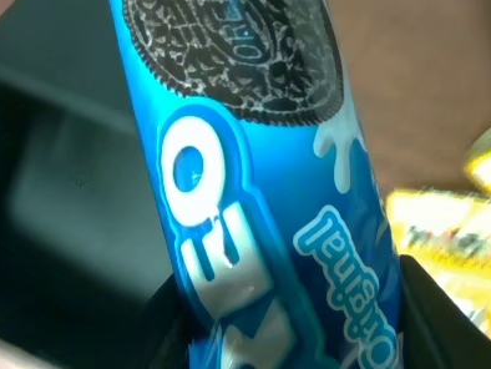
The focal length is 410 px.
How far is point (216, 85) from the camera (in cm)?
6.6
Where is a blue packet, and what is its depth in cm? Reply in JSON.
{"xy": [276, 225], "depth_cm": 6.5}
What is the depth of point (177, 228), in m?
0.07
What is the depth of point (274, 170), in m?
0.07
